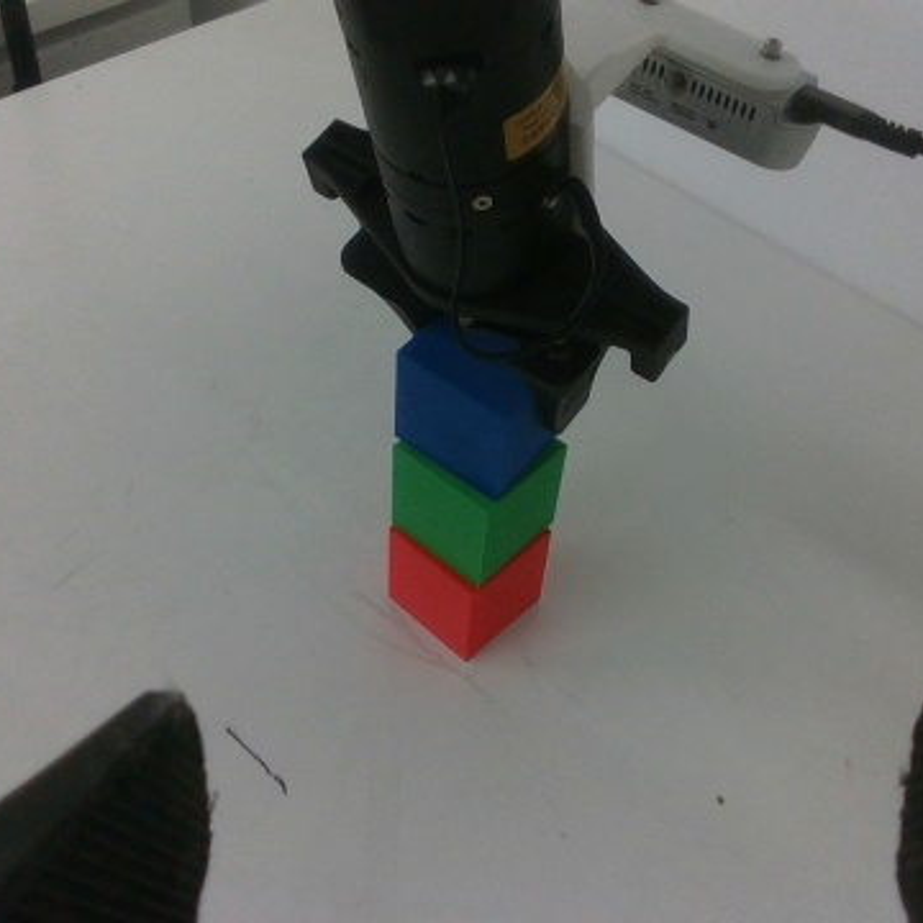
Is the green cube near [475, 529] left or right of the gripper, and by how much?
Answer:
Left: 1.5 cm.
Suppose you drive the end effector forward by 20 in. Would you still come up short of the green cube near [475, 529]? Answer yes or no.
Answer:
No.
